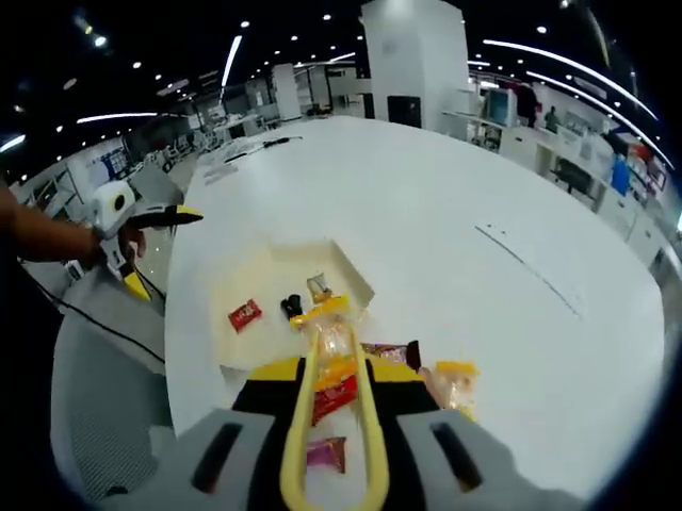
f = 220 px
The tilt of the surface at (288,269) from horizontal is 3°.
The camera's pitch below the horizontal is 43°.
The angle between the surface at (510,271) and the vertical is 90°.
